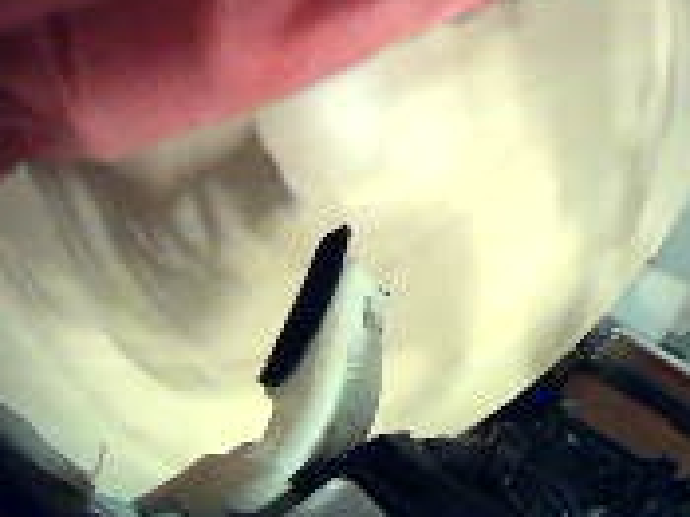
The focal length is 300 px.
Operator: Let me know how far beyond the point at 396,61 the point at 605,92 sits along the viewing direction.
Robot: 3.4 cm.
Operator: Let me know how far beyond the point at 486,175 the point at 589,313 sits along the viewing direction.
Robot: 14.9 cm.
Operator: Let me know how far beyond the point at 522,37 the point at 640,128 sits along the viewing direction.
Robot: 6.3 cm.
